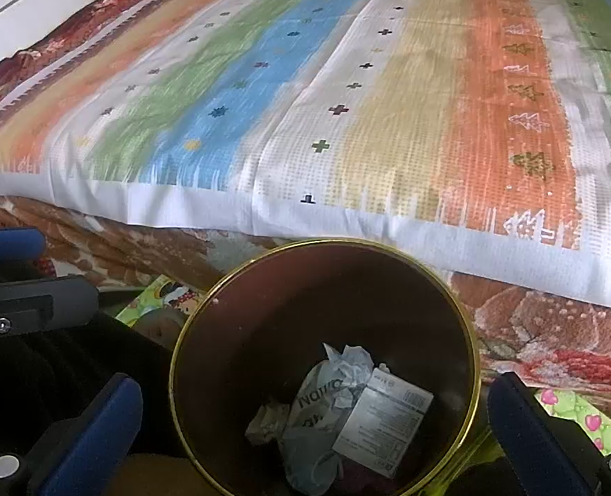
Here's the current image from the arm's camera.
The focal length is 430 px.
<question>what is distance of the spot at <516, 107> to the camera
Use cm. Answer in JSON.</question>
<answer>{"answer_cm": 40.6}</answer>
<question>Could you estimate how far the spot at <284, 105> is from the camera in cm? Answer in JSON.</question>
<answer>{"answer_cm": 46.0}</answer>
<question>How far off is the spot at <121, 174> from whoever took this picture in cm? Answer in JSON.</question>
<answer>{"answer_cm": 46.8}</answer>
